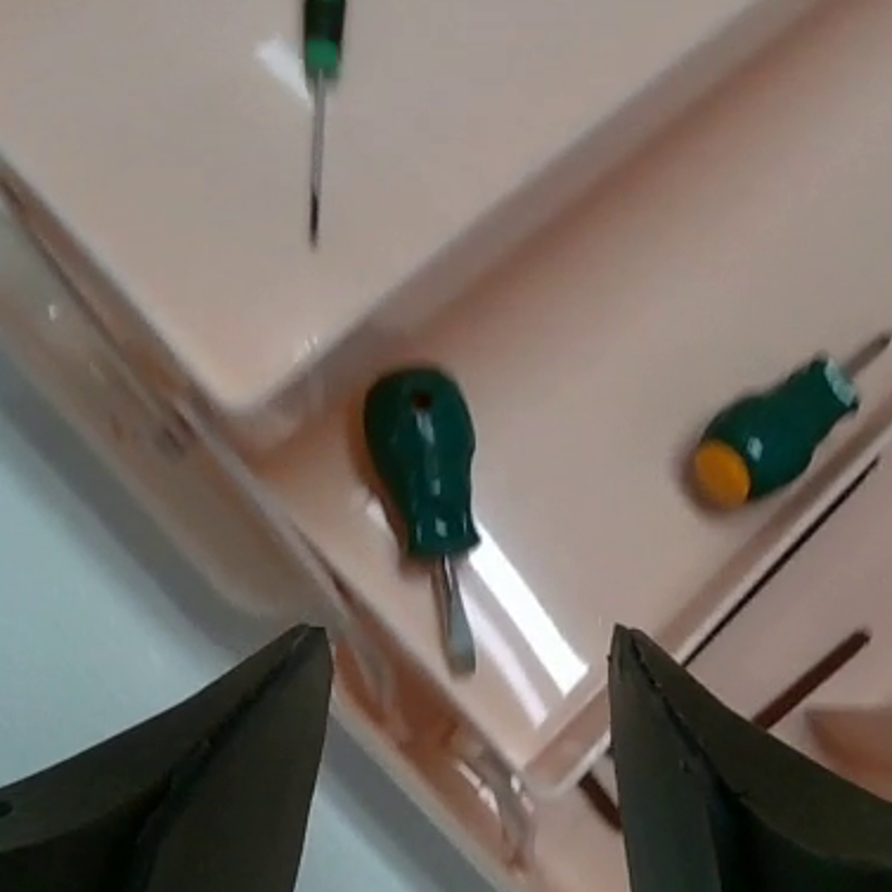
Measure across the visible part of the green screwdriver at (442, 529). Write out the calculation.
Physical size ~ 9.1 cm
Edges: (402, 369), (475, 659)
Apparent size = sqrt((475 - 402)**2 + (659 - 369)**2) = 299 px
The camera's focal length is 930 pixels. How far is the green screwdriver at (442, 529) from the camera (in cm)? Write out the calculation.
Depth = focal length * physical size / apparent size = 930 * 9.1 / 299 = 28.3 cm
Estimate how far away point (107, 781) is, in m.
0.083
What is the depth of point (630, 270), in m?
0.328
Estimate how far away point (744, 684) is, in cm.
44.5
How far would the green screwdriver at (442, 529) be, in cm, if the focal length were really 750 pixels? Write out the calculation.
Depth = focal length * physical size / apparent size = 750 * 9.1 / 299 = 22.8 cm
